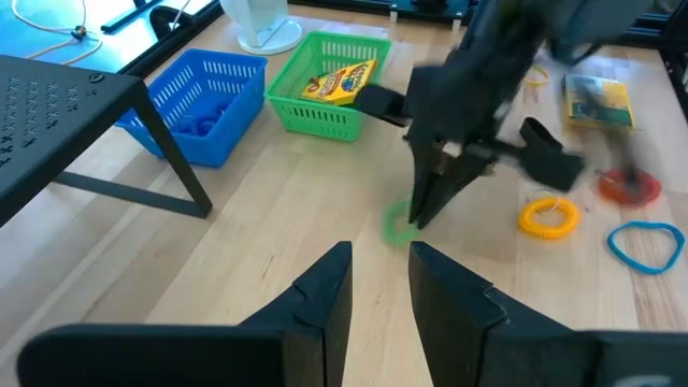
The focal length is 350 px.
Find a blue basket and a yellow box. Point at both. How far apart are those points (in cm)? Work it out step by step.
Blue basket: at (206, 91), depth: about 46.8 cm
Yellow box: at (610, 90), depth: about 44.4 cm
Offset in the image plane: about 52.9 cm
Depth offset = 46.8 - 44.4 = 2.4 cm
Total distance = sqrt(offset in the image plane^2 + depth offset^2) = sqrt(52.9^2 + 2.4^2) = 53.0 cm
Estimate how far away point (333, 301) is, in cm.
6.7
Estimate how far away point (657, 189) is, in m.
0.347
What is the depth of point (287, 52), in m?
0.545
